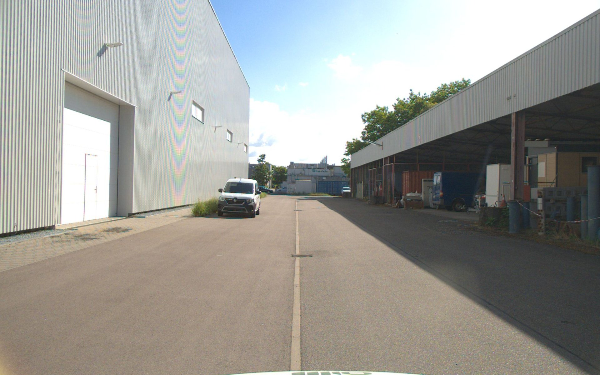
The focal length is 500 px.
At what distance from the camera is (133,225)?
683 inches

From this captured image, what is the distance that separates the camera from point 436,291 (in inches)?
293

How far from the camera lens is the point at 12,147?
11949mm

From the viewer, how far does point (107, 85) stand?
1784 cm

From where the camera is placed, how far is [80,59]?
1566 cm

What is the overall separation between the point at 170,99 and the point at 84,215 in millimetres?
10487

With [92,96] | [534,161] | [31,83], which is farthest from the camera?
[534,161]

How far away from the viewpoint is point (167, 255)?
1086 centimetres

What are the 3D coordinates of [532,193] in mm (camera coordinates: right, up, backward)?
(7787, -303, -17290)

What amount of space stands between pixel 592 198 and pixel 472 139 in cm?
2581

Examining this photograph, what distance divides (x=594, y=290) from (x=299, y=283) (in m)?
4.41

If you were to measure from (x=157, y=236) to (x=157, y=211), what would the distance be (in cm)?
1153

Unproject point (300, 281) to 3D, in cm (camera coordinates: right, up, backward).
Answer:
(-8, -157, -857)

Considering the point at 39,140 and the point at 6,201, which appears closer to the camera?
the point at 6,201

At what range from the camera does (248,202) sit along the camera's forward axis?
78.0 ft

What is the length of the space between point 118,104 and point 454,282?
1684 cm

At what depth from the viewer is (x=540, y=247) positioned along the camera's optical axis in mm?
12265

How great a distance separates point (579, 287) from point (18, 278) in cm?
849

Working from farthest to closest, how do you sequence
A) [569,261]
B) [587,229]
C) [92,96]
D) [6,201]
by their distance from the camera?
[92,96], [587,229], [6,201], [569,261]

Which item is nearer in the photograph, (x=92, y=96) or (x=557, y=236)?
(x=557, y=236)

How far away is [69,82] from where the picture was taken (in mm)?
16224

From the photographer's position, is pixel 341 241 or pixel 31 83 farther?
pixel 341 241

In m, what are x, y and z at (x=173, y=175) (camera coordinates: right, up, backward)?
(-7.20, 0.47, -27.58)
